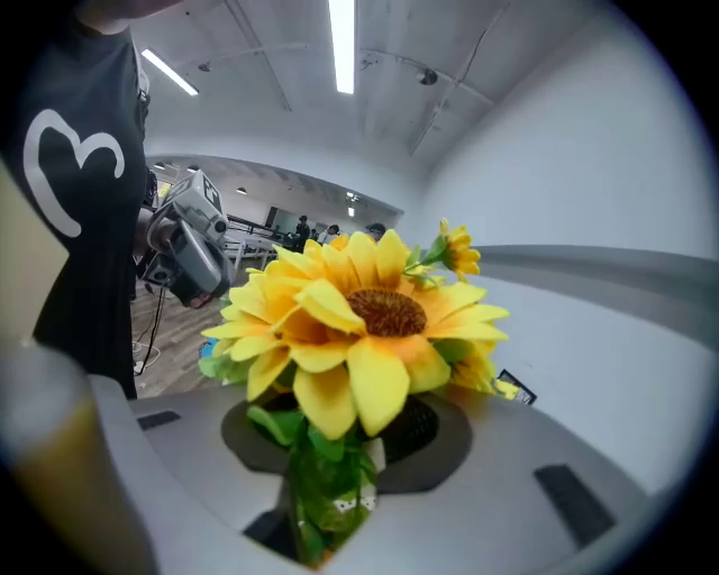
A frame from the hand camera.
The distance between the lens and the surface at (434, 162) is 2.2 metres.
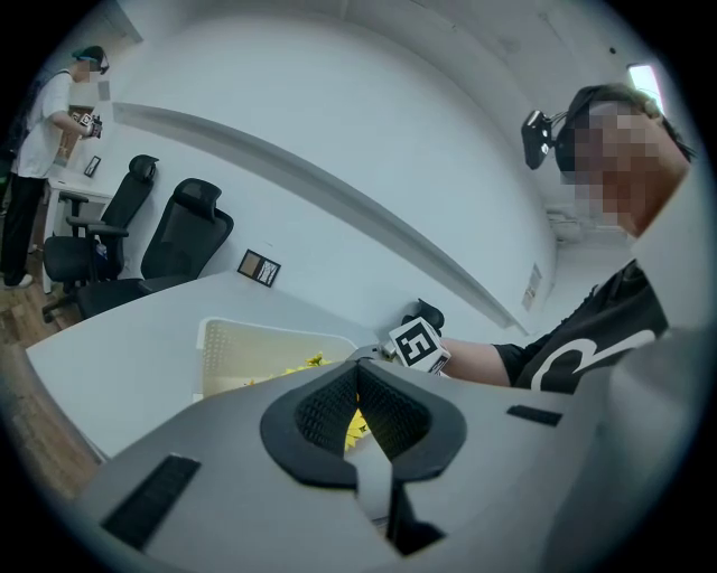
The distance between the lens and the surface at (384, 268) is 1.1 metres.
